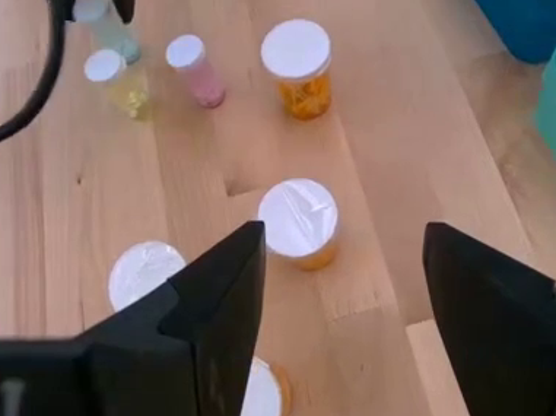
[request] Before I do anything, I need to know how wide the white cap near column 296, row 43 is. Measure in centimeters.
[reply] 4.5
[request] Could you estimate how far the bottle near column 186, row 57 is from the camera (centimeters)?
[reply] 31.8
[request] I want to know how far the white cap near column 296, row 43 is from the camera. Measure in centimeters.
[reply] 30.9
